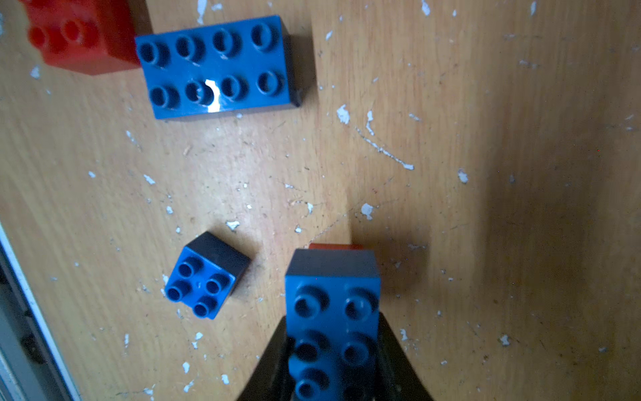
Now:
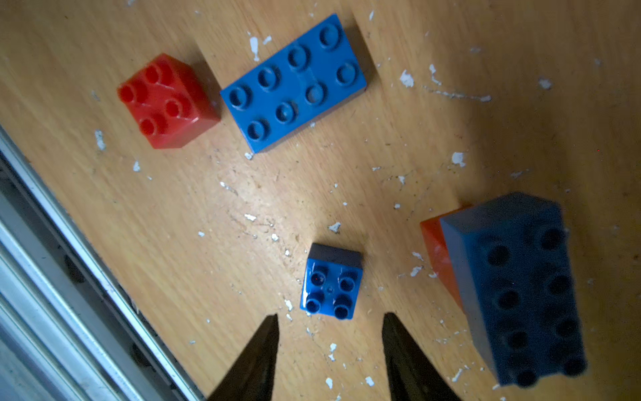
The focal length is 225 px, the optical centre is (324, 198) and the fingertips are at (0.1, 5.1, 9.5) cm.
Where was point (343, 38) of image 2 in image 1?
[278, 46]
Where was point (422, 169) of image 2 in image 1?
[332, 206]
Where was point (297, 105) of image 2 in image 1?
[212, 90]
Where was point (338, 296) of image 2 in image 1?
[203, 294]
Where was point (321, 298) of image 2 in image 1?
[187, 289]
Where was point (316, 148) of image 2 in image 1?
[236, 141]
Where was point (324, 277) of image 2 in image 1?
[193, 271]
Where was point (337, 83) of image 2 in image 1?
[257, 87]
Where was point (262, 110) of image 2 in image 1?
[174, 78]
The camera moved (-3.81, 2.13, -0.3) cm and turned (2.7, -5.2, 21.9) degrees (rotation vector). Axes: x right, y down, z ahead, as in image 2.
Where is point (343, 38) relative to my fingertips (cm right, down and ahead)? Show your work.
Same point in image 1: (278, 46)
Lens distortion: small
Without the rotation = (278, 46) rotated by (-2.7, 5.2, -21.9) degrees = (251, 87)
Parallax in x = 251 - 343 = -92 px
Pixels from centre = 251 - 324 = -73 px
Depth = (focal length * move right - pixels from centre * move ahead) / parallax = (225 * (-3.81) - (-73) * (-0.3)) / (-92) = (-857.25 - 21.9) / (-92) = -879.15 / (-92) = 9.6 cm
Right of the camera ~ 0.8 cm
Down from the camera ~ -6.3 cm
Offset = (right, down, depth) - fingertips = (0.8, -6.3, 9.6) - (0.1, 5.1, 9.5) = (0.7, -11.4, 0.1) cm
Between the fingers? no
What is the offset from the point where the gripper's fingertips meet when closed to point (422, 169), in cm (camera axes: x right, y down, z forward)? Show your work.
Same point in image 1: (332, 206)
Lens distortion: small
Without the rotation = (332, 206) rotated by (-2.7, 5.2, -21.9) degrees = (357, 209)
Parallax in x = 357 - 422 = -65 px
Pixels from centre = 357 - 324 = 33 px
Depth = (focal length * move right - pixels from centre * move ahead) / parallax = (225 * (-3.81) - 33 * (-0.3)) / (-65) = (-857.25 - (-9.9)) / (-65) = -847.35 / (-65) = 13.0 cm
Right of the camera = (x - centre x) * depth / focal length = (422 - 324) * 13.0 / 225 = 5.7 cm
Down from the camera = (y - centre y) * depth / focal length = (169 - 198) * 13.0 / 225 = -1.7 cm
Offset = (right, down, depth) - fingertips = (5.7, -1.7, 13.0) - (0.1, 5.1, 9.5) = (5.6, -6.8, 3.5) cm
Between the fingers? no
